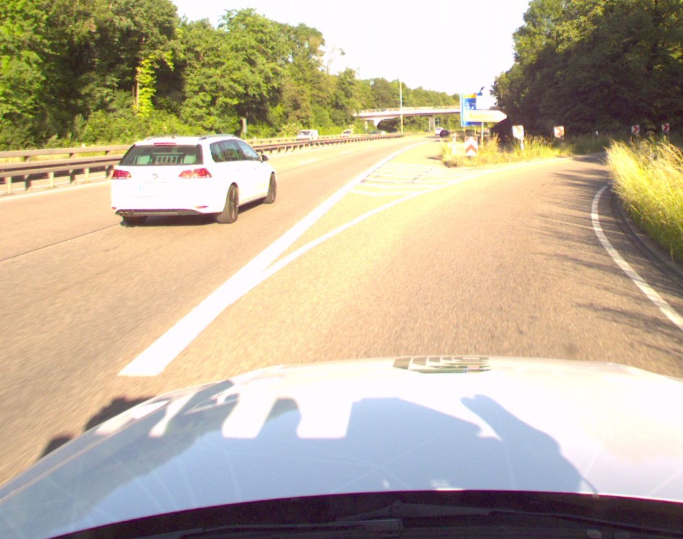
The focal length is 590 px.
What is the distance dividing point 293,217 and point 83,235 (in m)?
3.22

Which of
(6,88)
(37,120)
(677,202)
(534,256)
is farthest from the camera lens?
(37,120)

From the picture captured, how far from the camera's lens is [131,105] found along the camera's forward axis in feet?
213

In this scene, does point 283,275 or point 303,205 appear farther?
point 303,205

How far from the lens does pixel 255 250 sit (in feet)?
25.8

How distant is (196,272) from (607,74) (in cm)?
4150

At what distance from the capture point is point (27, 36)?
1558 inches

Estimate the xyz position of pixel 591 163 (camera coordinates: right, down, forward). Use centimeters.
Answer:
(1113, -444, 2448)

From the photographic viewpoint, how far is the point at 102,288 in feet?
20.7

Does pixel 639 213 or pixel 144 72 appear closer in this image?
pixel 639 213

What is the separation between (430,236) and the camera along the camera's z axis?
8.74 m

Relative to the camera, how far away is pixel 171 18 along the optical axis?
57.9 metres

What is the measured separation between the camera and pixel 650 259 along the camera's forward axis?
22.8 ft

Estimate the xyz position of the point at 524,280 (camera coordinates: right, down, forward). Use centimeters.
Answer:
(196, 13, 619)

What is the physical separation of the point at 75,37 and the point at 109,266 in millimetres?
54910

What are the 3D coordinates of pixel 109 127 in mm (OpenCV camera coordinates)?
(-20626, -12850, 55643)

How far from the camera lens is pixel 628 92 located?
39788 mm

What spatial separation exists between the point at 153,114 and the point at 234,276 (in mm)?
61817

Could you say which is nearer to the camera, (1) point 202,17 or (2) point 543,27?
(2) point 543,27

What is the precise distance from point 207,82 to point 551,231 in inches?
2802

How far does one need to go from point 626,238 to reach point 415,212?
159 inches

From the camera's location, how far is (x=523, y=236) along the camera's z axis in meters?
8.64

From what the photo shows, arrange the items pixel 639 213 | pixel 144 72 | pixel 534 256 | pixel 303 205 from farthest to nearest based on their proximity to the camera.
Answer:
pixel 144 72 > pixel 303 205 > pixel 639 213 > pixel 534 256
